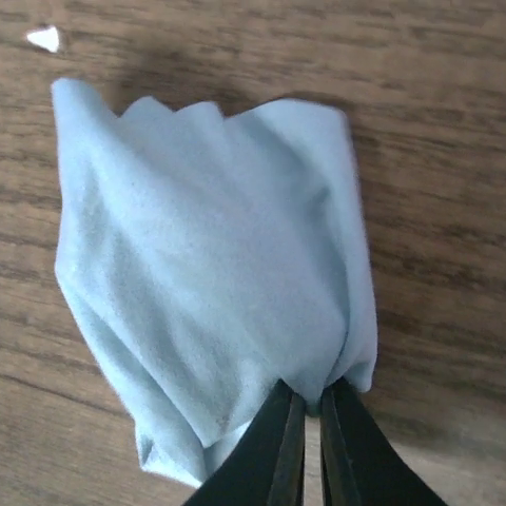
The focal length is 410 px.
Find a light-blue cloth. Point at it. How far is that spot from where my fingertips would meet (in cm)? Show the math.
Where the fingertips would meet: at (311, 401), depth: about 9.5 cm
Light-blue cloth: at (214, 264), depth: about 8.4 cm
Ahead = object depth - fingertip depth = 8.4 - 9.5 = -1.1 cm
Right of the fingertips: about -2.0 cm
Down from the fingertips: about -3.2 cm
Distance = sqrt(ahead^2 + right^2 + down^2) = sqrt((-1.1)^2 + (-2.0)^2 + (-3.2)^2) = 3.9 cm
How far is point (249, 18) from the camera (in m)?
0.079
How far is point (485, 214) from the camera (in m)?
0.079
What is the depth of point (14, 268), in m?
0.108
